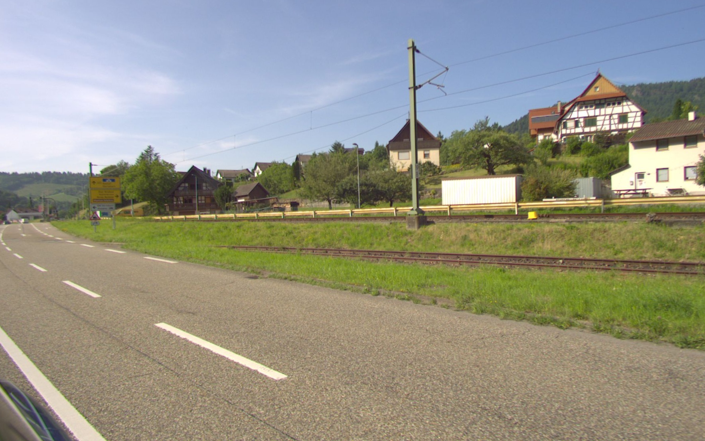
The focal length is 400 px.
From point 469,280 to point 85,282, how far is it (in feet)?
30.4

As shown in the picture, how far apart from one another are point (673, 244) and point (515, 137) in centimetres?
3968

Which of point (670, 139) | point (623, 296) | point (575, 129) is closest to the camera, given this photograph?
point (623, 296)

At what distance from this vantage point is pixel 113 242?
26505mm

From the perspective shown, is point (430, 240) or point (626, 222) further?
point (430, 240)

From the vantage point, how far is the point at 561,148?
57.2 metres

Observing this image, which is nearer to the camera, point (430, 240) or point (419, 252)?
point (419, 252)

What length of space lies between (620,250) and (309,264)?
8689mm

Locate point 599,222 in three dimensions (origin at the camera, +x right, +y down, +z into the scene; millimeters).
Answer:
(8127, 63, 13100)

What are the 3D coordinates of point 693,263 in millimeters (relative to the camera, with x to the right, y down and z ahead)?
(7897, 965, 9252)

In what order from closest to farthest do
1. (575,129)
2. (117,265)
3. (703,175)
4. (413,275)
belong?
(413,275)
(117,265)
(703,175)
(575,129)

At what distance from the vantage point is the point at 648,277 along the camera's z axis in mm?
7984

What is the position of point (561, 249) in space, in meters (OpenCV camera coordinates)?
(6.34, 0.85, 12.13)

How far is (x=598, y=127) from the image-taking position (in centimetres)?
6026

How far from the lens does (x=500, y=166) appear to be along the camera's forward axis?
46001 mm

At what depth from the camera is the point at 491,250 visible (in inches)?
521

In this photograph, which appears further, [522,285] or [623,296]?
[522,285]

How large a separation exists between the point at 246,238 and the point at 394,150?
5230 cm

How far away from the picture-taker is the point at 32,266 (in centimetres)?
1383

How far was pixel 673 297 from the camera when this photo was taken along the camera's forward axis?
221 inches

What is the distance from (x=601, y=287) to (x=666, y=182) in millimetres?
37132

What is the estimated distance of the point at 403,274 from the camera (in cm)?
896

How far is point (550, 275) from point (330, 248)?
978 centimetres
